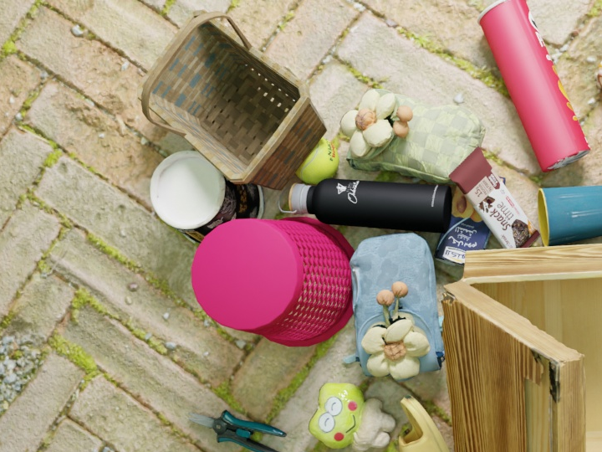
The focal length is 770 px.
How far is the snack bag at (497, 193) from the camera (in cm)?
99.5
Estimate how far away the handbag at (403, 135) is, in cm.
99.7
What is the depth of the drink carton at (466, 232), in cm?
103.1
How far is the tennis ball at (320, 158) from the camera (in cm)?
104.9
